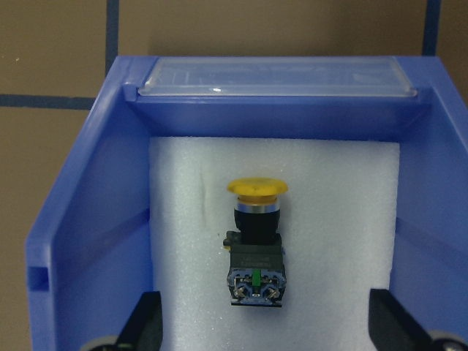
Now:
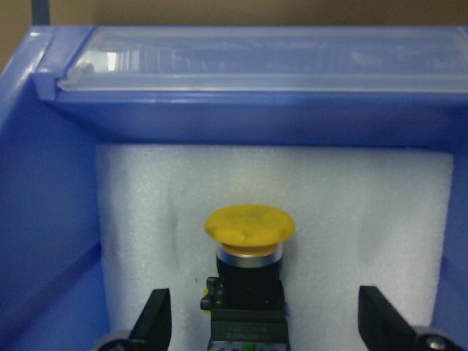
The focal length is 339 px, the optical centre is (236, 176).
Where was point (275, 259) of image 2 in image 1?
[274, 209]
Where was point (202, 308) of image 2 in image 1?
[224, 245]
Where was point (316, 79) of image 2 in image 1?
[300, 88]
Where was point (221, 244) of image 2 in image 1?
[238, 198]
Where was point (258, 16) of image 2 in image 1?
[264, 50]
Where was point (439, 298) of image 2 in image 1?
[395, 248]
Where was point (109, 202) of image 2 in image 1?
[158, 177]
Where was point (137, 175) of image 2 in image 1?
[178, 158]
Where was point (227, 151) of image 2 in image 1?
[241, 141]
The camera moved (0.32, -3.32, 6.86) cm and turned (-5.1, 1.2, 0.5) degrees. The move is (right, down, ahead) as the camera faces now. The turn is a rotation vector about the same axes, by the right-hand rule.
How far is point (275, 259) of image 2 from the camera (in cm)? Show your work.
Same point in image 1: (274, 209)
Lens distortion: small
Without the rotation = (274, 209) rotated by (5.1, -1.2, -0.5) degrees = (267, 178)
Parallax in y = 178 - 259 = -81 px
Pixels from centre = 178 - 176 = 2 px
Depth = (focal length * move down - pixels from centre * move ahead) / parallax = (339 * (-3.32) - 2 * 6.86) / (-81) = (-1125.48 - 13.72) / (-81) = -1139.2 / (-81) = 14.1 cm
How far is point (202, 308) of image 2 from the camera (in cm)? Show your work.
Same point in image 1: (224, 245)
Lens distortion: small
Without the rotation = (224, 245) rotated by (5.1, -1.2, -0.5) degrees = (218, 214)
Parallax in y = 214 - 308 = -94 px
Pixels from centre = 214 - 176 = 38 px
Depth = (focal length * move down - pixels from centre * move ahead) / parallax = (339 * (-3.32) - 38 * 6.86) / (-94) = (-1125.48 - 260.68) / (-94) = -1386.16 / (-94) = 14.7 cm
